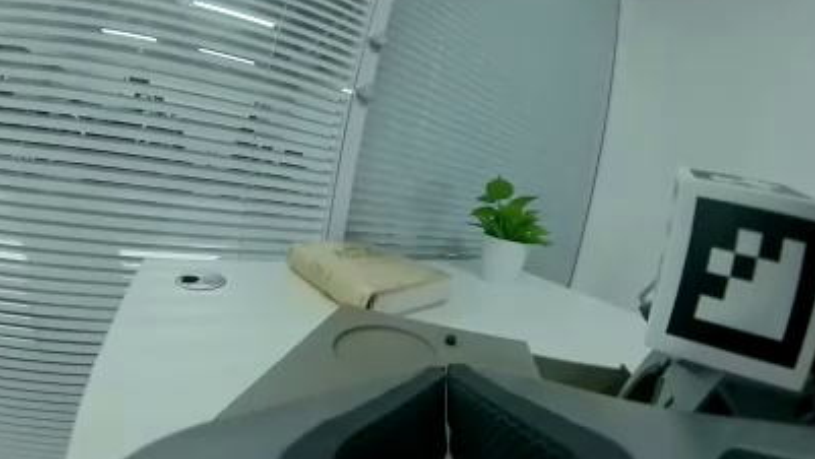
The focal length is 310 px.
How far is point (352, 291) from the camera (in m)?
0.35
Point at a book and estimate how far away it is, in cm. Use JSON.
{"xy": [360, 277], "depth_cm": 37.8}
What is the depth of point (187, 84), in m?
0.35
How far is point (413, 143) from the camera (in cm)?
63.7
